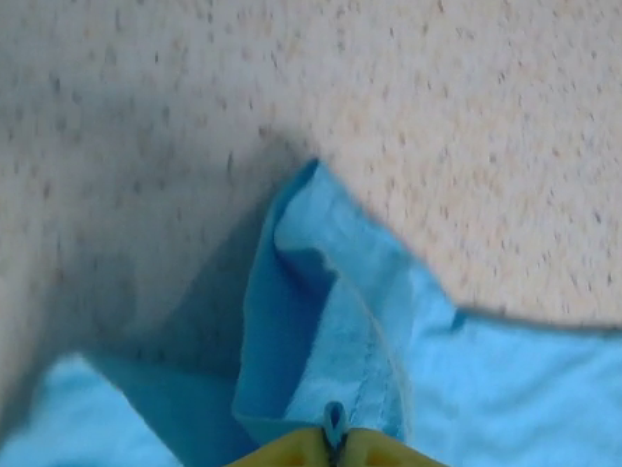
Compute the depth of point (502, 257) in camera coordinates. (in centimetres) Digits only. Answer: 24.8
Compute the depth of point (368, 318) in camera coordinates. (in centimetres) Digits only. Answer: 17.9
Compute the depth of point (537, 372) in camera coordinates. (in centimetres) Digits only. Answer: 25.0
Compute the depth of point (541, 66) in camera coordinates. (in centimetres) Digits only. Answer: 26.7
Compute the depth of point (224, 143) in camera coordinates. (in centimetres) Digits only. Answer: 20.5
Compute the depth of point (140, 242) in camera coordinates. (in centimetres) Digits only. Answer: 19.1
